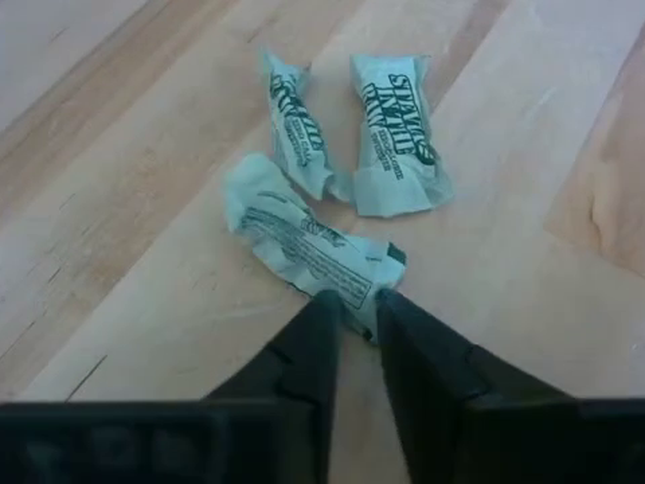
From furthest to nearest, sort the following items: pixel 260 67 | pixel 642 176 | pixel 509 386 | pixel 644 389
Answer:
1. pixel 260 67
2. pixel 642 176
3. pixel 644 389
4. pixel 509 386

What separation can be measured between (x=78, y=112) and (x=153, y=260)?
0.217 ft

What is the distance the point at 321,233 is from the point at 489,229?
0.152 ft

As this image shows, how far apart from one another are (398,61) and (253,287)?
0.270 ft

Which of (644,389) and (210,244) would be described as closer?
(644,389)

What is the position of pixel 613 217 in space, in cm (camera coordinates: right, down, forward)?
(7.8, -0.7, 11.6)

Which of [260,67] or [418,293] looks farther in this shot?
[260,67]

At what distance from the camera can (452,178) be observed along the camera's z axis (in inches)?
4.92

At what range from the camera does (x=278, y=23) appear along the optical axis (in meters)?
0.159

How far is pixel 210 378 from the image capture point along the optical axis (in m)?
0.106

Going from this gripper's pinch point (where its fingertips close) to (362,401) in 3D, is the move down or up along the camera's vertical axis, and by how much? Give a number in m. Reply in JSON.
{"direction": "down", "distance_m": 0.019}

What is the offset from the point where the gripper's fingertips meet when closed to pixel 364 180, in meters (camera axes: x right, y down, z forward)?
(0.000, -0.035, 0.013)

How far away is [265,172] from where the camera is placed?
0.114 meters

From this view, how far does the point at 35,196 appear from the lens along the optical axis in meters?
0.134

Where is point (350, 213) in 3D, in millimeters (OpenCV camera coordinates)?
(8, -8, 122)

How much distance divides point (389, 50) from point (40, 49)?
0.130 meters

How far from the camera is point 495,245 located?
11.5cm

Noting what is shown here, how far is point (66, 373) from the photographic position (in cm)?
11.0

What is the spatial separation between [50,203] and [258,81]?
0.249 ft

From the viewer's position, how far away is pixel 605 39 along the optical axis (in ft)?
0.471

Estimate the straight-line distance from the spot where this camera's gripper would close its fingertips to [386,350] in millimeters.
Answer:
15

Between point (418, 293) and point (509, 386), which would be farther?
point (418, 293)

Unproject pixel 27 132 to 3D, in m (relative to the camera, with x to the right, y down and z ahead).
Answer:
(-0.099, -0.037, 0.146)

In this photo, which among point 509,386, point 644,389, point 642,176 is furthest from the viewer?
point 642,176

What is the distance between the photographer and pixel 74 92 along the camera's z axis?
15.2 cm

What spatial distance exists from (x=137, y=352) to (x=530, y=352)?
0.315 feet

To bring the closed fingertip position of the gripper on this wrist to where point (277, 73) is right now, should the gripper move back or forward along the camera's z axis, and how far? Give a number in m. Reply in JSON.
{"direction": "forward", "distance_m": 0.018}
